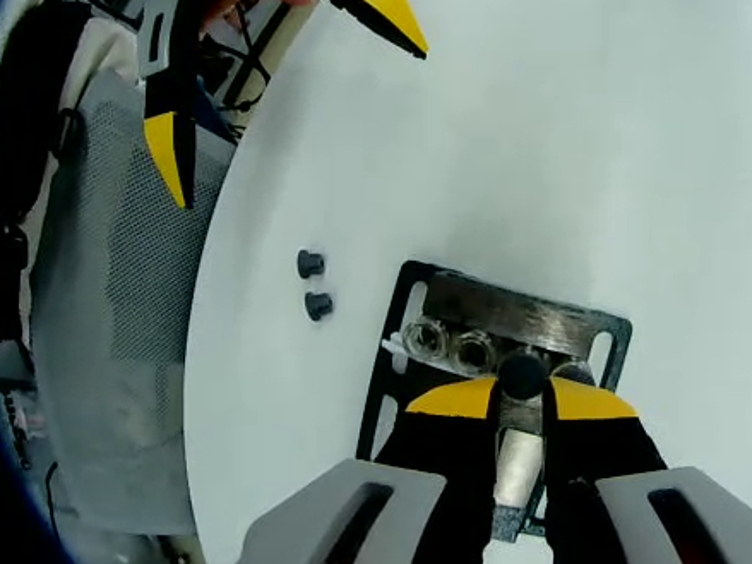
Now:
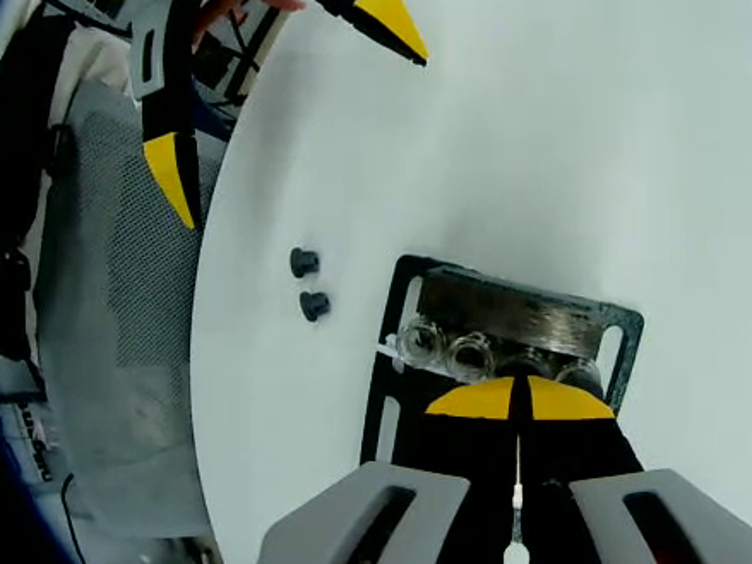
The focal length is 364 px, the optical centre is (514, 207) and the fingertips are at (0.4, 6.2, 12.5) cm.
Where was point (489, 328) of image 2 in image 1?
[489, 326]
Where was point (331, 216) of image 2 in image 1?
[335, 220]
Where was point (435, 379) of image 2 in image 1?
[438, 375]
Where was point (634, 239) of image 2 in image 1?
[623, 249]
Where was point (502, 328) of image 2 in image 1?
[502, 327]
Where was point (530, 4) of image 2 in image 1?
[527, 22]
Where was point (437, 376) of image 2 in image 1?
[440, 371]
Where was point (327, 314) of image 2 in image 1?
[331, 314]
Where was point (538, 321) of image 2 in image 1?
[535, 321]
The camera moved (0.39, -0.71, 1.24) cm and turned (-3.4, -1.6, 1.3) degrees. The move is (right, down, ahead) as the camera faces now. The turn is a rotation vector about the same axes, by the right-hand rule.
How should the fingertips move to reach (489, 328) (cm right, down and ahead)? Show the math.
Match in image 1: (489, 326)
Lens distortion: small
Without the rotation = (489, 326) rotated by (3.4, 1.6, -1.3) degrees = (502, 303)
Parallax in y = 303 - 328 = -25 px
Pixels from centre = 303 - 207 = 96 px
Depth = (focal length × move down - pixels from centre × move ahead) / parallax = (364 × (-0.71) - 96 × 1.24) / (-25) = (-258.44 - 119.04) / (-25) = -377.48 / (-25) = 15.1 cm
Right of the camera ≈ -1.1 cm
Down from the camera ≈ 5.2 cm
Offset = (right, down, depth) - fingertips = (-1.1, 5.2, 15.1) - (0.4, 6.2, 12.5) = (-1.5, -1.0, 2.6) cm
Between the fingers? no
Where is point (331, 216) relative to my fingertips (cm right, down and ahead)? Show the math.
Match in image 1: (335, 220)
Lens distortion: noticeable, but triangulation still works here
Without the rotation = (335, 220) rotated by (3.4, 1.6, -1.3) degrees = (348, 202)
Parallax in x = 348 - 331 = 17 px
Pixels from centre = 348 - 514 = -166 px
Depth = (focal length × move right - pixels from centre × move ahead) / parallax = (364 × 0.39 - (-166) × 1.24) / 17 = (141.96 - (-205.84)) / 17 = 347.8 / 17 = 20.5 cm
Right of the camera ≈ -11.3 cm
Down from the camera ≈ 0.6 cm
Offset = (right, down, depth) - fingertips = (-11.3, 0.6, 20.5) - (0.4, 6.2, 12.5) = (-11.7, -5.6, 8.0) cm
Between the fingers? no
